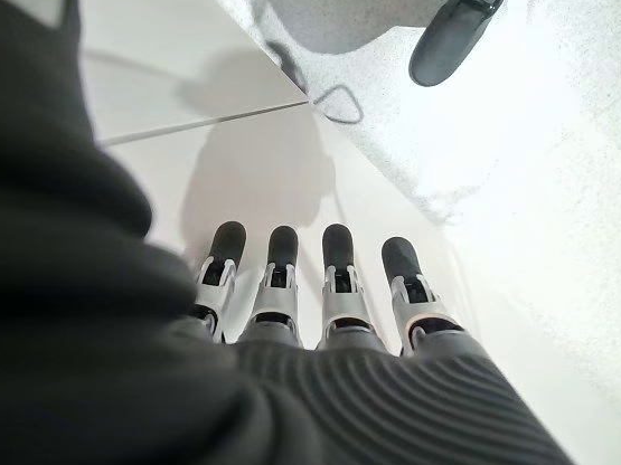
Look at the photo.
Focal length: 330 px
[INFO] closer to viewer pixel (592, 22) vs pixel (546, 214): Pixel (592, 22)
[INFO] distance camera to pixel (368, 115): 19.6 inches
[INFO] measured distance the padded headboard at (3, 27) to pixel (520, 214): Not found
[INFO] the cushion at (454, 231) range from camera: Not in the image
[INFO] speckled floor in view: Yes
